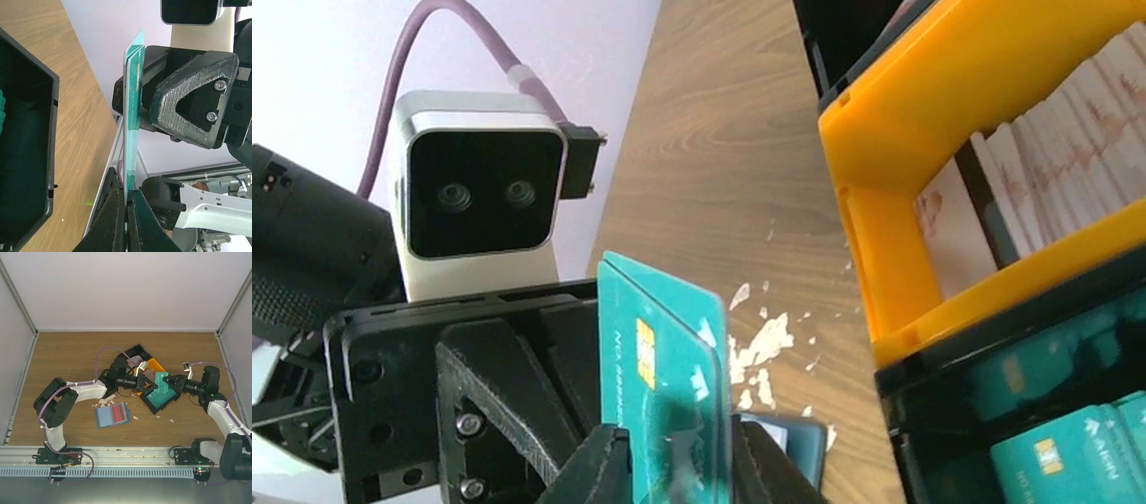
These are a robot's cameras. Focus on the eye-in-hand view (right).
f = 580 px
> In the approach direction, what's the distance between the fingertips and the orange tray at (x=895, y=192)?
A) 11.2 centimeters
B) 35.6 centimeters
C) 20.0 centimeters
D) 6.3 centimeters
C
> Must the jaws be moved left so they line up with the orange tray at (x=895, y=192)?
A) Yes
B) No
B
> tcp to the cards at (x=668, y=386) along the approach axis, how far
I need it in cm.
0.6 centimeters
